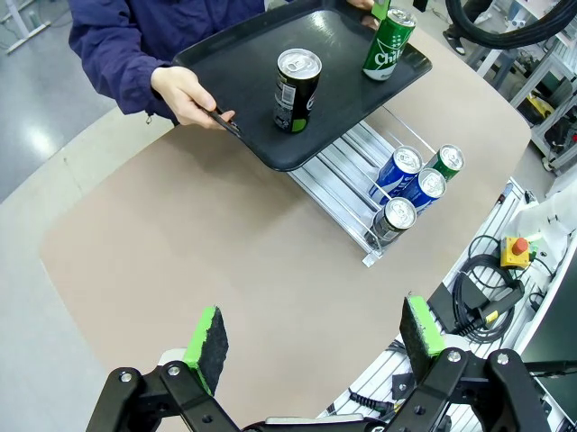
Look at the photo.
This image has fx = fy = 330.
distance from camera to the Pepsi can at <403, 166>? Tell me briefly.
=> Roughly 49.1 cm from the viewpoint.
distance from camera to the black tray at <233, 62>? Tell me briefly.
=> Roughly 51.3 cm from the viewpoint.
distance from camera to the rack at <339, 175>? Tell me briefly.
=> Roughly 62.8 cm from the viewpoint.
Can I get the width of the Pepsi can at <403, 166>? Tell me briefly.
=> About 4.8 cm, judging by the image.
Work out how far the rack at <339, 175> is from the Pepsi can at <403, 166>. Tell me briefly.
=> About 16.0 cm apart.
